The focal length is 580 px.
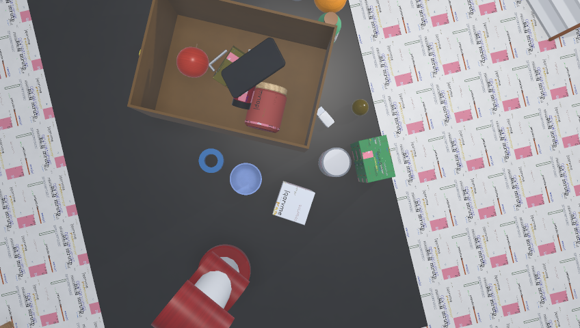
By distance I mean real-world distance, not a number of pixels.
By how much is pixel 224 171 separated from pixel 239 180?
4.1 cm

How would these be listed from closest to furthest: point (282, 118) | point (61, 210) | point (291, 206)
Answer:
point (291, 206) < point (282, 118) < point (61, 210)

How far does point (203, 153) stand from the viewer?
4.549 feet

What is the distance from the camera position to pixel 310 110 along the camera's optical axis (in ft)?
4.618

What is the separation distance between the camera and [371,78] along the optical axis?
2223 mm

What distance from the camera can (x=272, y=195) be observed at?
1.406 meters

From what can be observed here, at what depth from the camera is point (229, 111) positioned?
140.5 centimetres

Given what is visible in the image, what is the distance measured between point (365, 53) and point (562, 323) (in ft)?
4.182

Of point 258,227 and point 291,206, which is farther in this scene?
point 258,227

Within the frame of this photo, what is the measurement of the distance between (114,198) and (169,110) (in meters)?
0.251

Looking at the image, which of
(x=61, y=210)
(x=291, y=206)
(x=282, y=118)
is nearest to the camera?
(x=291, y=206)

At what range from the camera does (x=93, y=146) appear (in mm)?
1402

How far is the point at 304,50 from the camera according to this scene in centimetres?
140.9

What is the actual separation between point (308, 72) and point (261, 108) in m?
0.169

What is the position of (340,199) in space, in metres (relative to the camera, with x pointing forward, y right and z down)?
(1.408, 0.123, 0.085)

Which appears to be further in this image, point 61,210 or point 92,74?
point 61,210

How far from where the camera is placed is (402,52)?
222.6 centimetres

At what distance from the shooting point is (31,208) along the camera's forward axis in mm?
2199

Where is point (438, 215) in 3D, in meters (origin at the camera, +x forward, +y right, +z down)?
(2.218, 0.567, 0.197)

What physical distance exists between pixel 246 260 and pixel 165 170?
11.52 inches

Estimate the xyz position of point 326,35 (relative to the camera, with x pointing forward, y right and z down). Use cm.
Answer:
(127.6, 8.0, -28.1)

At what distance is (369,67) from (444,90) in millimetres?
299
